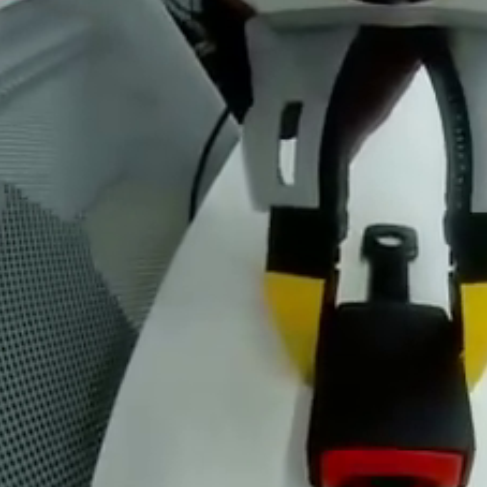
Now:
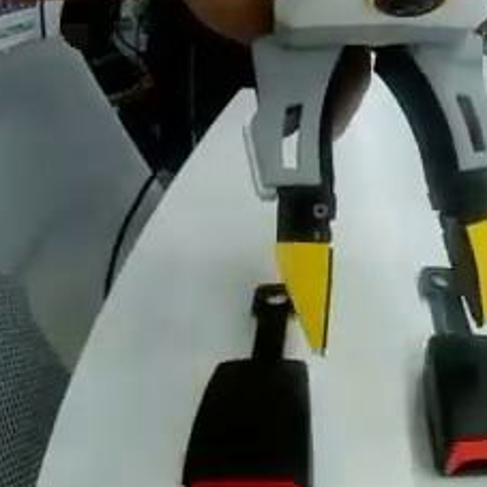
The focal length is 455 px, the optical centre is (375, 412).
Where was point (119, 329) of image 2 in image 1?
[203, 265]
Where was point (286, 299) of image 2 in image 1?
[400, 241]
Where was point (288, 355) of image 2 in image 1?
[415, 299]
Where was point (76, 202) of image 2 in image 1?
[147, 135]
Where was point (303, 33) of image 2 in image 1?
moved
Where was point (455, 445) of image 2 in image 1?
out of view
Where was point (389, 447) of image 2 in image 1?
out of view
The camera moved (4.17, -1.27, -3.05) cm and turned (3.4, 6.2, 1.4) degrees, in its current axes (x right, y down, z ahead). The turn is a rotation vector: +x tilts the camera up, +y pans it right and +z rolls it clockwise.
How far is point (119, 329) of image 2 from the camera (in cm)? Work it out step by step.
Same point in image 1: (203, 265)
Lens distortion: too large to triangulate
Estimated depth ≈ 25.7 cm
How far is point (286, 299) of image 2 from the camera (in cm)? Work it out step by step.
Same point in image 1: (400, 241)
Lens distortion: too large to triangulate
Estimated depth ≈ 27.1 cm
